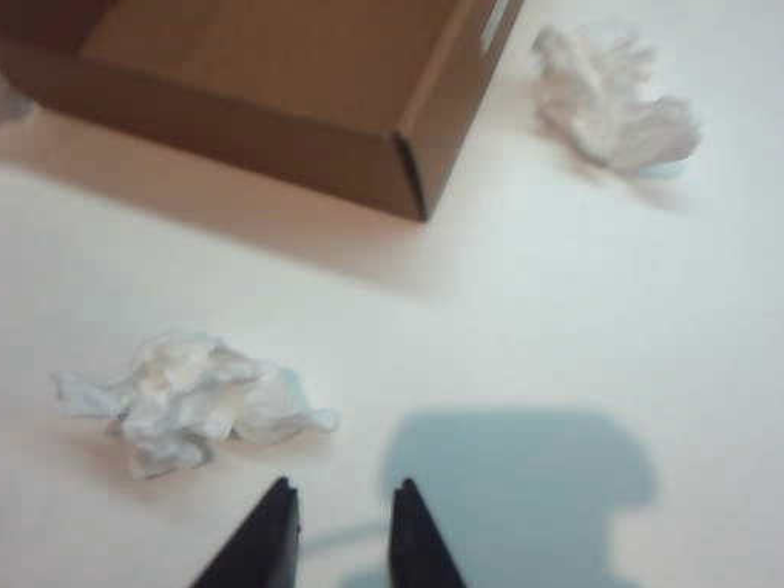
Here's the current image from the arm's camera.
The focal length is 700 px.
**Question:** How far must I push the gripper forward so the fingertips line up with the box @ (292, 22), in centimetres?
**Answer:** 27.8 cm.

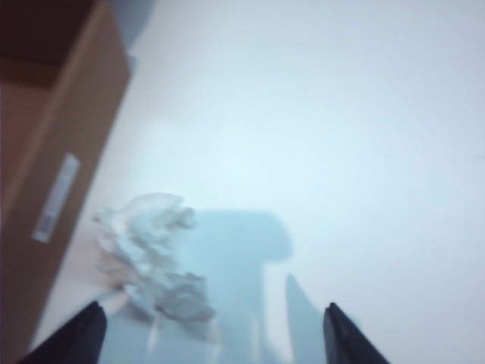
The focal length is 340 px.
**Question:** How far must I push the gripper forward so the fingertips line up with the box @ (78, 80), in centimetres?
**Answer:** 10.0 cm.

